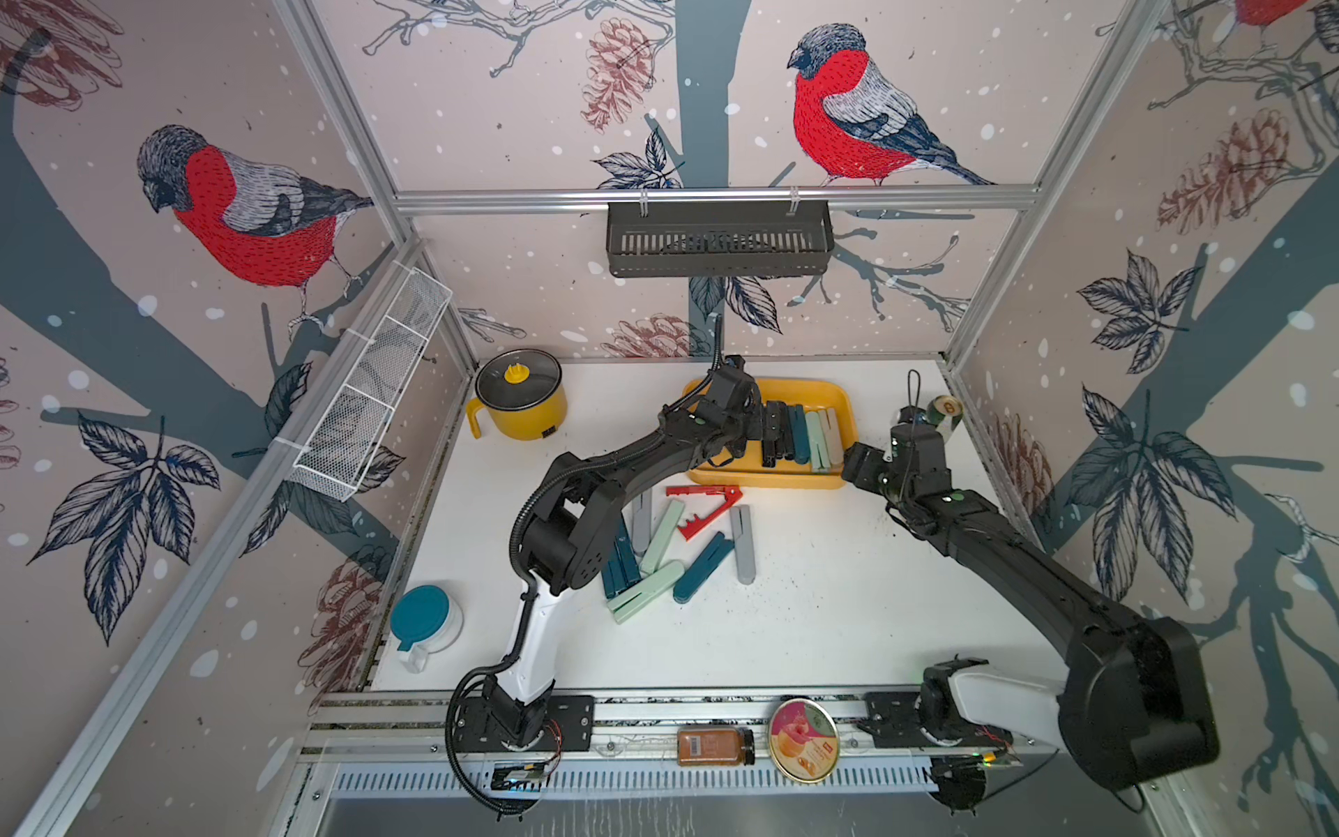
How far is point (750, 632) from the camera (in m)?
0.838
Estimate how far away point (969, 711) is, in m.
0.625
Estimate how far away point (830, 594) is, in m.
0.878
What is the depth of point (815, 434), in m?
1.064
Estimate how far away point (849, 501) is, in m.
0.986
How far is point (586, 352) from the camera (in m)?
1.267
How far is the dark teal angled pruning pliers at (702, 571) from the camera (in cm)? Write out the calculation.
True span: about 13.7 cm
Edge pixels: (677, 602), (727, 540)
Span in pixels = sqrt((727 - 677)^2 + (602 - 540)^2) = 80 px
Focal length: about 510 px
Depth = focal length * true span / span in pixels = 510 * 13.7 / 80 = 87.3 cm
